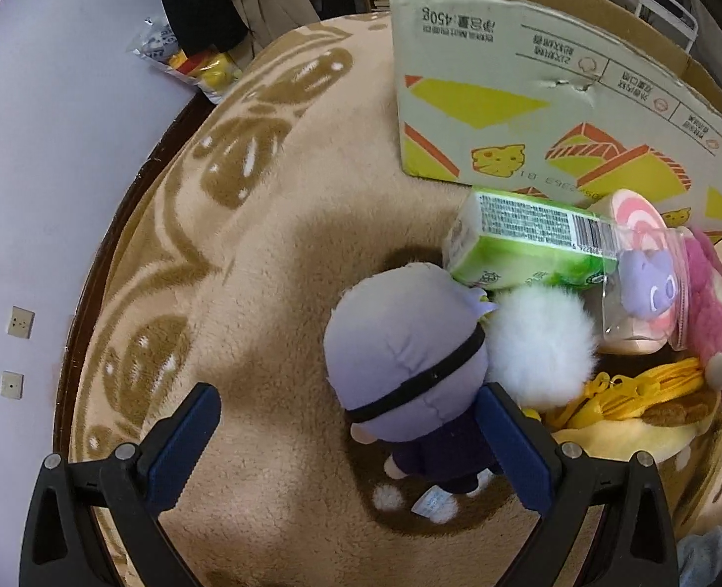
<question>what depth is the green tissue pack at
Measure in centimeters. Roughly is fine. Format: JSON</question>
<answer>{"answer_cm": 10}</answer>
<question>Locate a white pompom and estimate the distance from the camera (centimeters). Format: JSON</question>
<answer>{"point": [539, 344], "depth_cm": 10}</answer>
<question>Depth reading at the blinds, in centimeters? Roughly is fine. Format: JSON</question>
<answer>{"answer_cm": null}</answer>
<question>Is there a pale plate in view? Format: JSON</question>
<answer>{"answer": false}</answer>
